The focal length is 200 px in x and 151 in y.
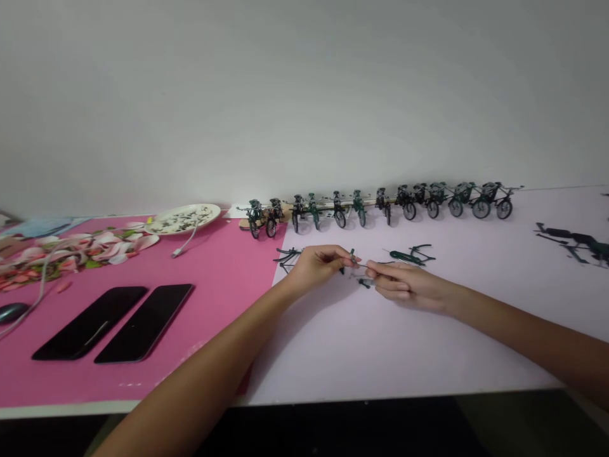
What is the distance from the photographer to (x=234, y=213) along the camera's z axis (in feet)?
2.39

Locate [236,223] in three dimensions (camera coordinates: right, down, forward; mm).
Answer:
(-211, -20, 678)

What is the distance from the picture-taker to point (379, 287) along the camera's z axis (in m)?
0.30

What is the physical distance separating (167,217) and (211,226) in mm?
152

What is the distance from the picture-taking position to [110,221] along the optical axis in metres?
0.85

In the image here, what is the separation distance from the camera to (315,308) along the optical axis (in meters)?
0.35

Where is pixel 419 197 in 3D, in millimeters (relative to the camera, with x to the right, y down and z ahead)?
(367, -130, 587)

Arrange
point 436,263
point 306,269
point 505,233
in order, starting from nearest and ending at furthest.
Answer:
point 306,269 → point 436,263 → point 505,233

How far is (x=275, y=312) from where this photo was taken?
293 mm

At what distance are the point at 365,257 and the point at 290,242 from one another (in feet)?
0.66

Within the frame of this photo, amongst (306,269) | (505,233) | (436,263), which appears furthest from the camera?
(505,233)

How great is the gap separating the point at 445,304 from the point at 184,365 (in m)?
0.35

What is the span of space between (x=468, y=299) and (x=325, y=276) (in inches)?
8.16

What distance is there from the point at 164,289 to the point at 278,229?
35.5 cm

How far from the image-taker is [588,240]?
370mm

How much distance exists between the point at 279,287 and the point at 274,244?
259 mm

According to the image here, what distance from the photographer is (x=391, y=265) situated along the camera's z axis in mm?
308

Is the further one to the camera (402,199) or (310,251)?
(402,199)

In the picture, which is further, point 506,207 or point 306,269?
point 506,207

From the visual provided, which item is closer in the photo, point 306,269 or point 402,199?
point 306,269

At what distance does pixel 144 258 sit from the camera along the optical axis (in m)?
0.59

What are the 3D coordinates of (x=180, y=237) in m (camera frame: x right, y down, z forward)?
(-0.362, 0.036, 0.658)

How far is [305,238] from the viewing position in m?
0.54
